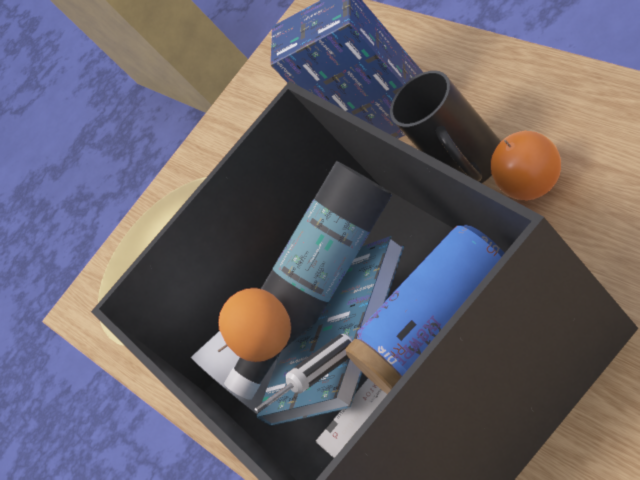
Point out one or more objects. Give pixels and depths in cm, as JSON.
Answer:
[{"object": "mug", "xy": [446, 126], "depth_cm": 140.3}, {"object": "jar", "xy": [422, 306], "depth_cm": 121.9}]

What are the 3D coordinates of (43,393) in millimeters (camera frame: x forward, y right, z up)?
(2914, -552, -307)

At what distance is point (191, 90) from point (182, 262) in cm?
162.2

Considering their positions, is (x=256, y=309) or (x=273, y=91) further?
(x=273, y=91)

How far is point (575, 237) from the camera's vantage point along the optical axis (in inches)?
52.80

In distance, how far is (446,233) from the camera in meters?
1.441

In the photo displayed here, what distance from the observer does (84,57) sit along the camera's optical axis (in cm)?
362.0

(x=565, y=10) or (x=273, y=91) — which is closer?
(x=273, y=91)

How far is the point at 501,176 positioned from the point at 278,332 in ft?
0.876

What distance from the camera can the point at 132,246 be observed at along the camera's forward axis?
5.661ft

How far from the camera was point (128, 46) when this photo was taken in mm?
3068

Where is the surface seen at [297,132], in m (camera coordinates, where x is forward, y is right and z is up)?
(1.466, -0.023, 0.108)

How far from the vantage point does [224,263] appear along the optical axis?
58.14 inches

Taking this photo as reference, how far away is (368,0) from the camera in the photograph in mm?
1759

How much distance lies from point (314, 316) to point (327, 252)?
0.206 ft

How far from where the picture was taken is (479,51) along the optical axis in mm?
1578

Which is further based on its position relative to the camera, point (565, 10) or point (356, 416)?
point (565, 10)

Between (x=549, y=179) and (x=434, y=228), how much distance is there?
0.468 feet
